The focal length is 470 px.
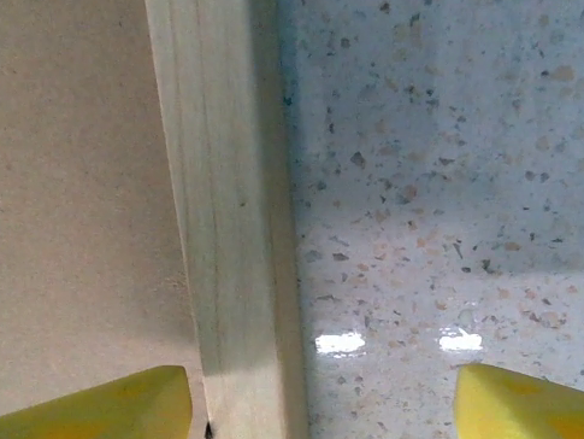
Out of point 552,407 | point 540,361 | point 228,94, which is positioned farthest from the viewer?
point 540,361

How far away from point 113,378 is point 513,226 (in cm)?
11.1

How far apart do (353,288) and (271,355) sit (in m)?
0.03

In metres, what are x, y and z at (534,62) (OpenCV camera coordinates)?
(0.050, -0.033, 0.095)

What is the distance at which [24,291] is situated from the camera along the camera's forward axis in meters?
0.13

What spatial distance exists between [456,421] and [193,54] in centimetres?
8.9

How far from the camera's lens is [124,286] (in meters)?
0.12

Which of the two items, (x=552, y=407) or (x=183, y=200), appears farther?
(x=183, y=200)

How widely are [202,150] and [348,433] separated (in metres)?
0.09

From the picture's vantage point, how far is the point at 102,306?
0.414 feet

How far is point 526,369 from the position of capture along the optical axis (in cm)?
11.6

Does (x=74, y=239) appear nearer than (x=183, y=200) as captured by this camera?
No

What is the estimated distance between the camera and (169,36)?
0.09 m

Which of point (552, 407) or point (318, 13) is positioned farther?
point (318, 13)

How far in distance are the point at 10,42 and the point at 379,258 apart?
0.10 metres

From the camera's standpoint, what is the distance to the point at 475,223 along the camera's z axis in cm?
10.7

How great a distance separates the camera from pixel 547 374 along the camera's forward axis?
0.378 ft

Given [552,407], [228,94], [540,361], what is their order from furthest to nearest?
[540,361], [228,94], [552,407]

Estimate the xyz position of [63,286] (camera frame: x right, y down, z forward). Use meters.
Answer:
(-0.060, 0.018, 0.126)

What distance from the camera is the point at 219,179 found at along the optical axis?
98 millimetres

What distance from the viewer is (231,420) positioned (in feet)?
0.37

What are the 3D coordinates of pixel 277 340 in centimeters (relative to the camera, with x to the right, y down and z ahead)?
(-0.3, 2.7, 10.5)

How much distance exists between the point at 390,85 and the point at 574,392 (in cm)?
6.7
